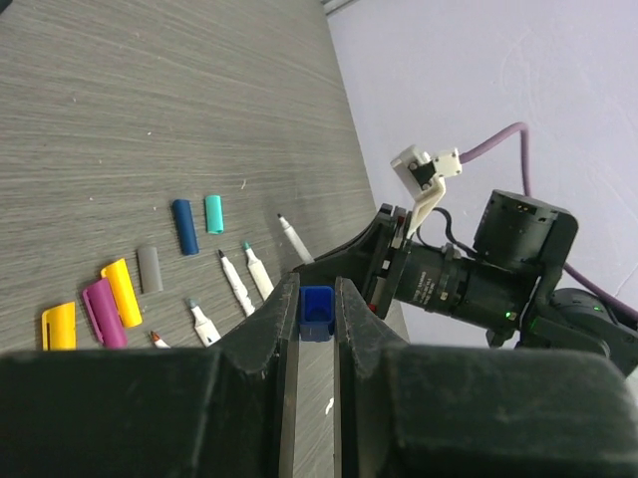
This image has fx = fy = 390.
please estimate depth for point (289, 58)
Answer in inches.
about 20.1 inches

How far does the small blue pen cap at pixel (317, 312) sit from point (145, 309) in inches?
about 6.8 inches

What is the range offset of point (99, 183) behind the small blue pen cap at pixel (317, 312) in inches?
about 4.7 inches

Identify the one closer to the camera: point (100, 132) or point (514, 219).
point (100, 132)

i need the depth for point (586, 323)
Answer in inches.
about 11.5 inches

